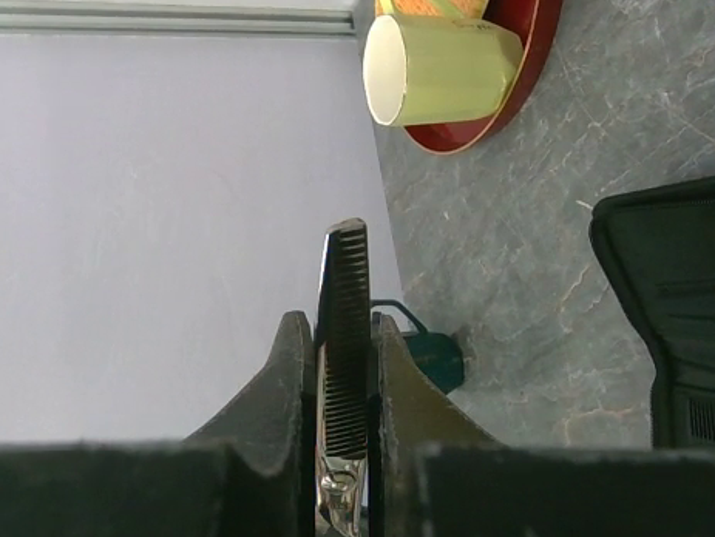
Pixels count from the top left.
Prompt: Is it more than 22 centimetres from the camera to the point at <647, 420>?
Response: yes

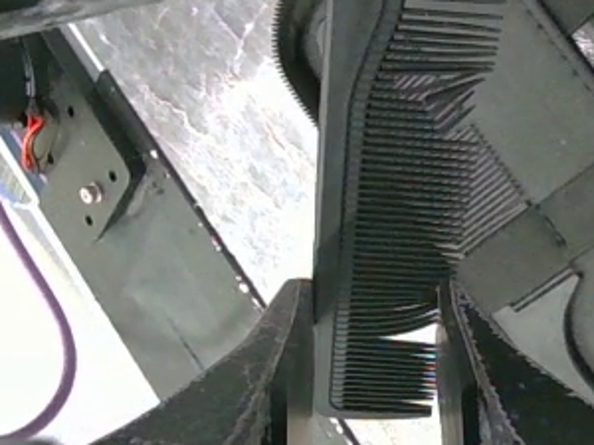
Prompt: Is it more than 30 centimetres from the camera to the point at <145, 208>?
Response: yes

